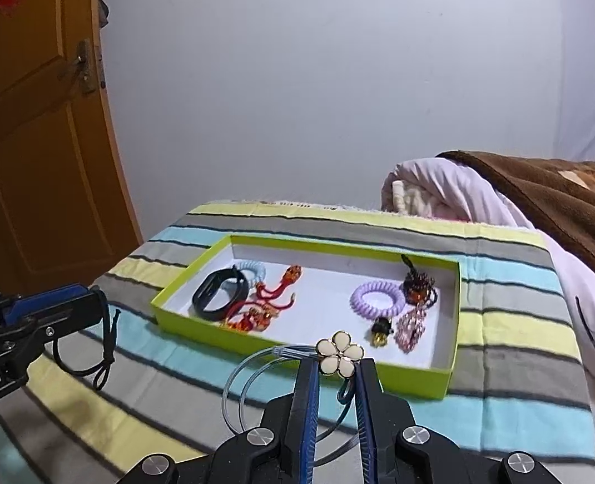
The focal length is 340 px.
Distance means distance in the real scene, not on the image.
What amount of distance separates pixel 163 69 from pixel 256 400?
1.351m

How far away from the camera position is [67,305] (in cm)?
15.2

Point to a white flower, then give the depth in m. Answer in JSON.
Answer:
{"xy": [339, 353], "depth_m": 0.119}

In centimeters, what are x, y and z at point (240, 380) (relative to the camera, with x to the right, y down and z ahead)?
(-4.9, 11.1, 26.1)

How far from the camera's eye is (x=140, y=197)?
4.669 ft

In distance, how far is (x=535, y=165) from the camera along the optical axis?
0.643m

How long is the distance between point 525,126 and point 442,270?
1.552 m

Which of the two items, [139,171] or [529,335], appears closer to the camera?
[529,335]

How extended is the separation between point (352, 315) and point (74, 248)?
124.7 cm

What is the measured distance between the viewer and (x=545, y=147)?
1.418 m

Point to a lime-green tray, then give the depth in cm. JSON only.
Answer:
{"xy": [414, 384], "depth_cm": 21.7}

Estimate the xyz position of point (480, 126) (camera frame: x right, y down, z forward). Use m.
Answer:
(0.824, -0.563, 1.365)

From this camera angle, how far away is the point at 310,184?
145.8 centimetres

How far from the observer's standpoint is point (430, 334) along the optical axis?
27.6cm

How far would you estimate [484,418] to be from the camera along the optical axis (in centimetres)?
19.3

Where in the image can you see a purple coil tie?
[377,300]

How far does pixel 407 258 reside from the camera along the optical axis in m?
0.329

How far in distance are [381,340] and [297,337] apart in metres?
0.075

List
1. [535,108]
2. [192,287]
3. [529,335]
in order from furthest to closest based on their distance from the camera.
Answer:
[535,108], [192,287], [529,335]

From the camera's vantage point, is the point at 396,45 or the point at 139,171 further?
the point at 139,171

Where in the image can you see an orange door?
(30, 133)
